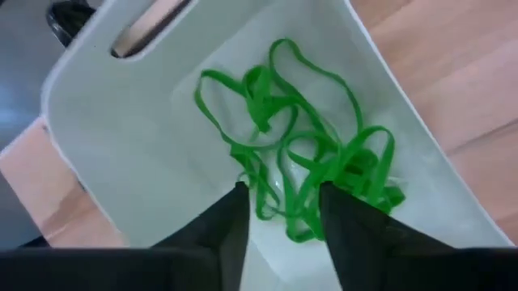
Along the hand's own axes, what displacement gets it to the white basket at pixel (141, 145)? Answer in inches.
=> left 3.2, then up 0.1, then forward 2.0
